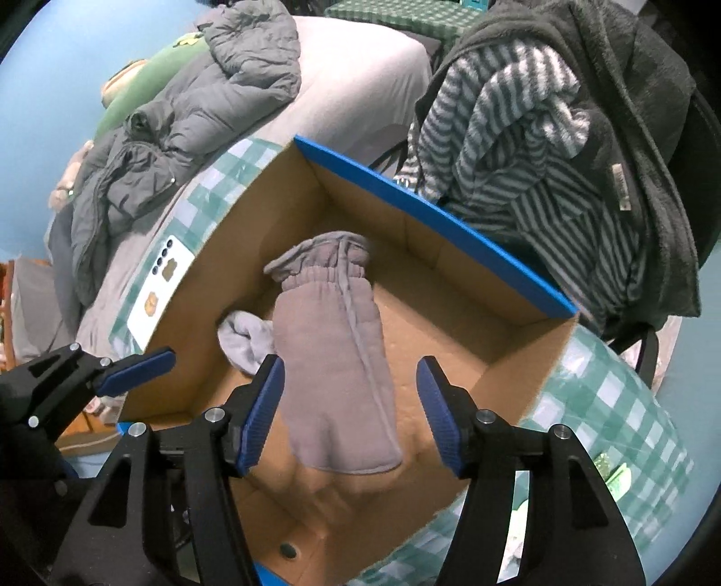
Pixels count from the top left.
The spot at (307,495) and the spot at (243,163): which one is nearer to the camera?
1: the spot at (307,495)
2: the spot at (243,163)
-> 1
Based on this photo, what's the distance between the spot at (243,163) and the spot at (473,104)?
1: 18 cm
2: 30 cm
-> 2
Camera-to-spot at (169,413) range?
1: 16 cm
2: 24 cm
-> 2
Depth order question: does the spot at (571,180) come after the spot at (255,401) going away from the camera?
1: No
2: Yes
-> 2
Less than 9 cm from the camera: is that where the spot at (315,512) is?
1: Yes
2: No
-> 2
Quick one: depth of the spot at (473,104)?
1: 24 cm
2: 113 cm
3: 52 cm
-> 1
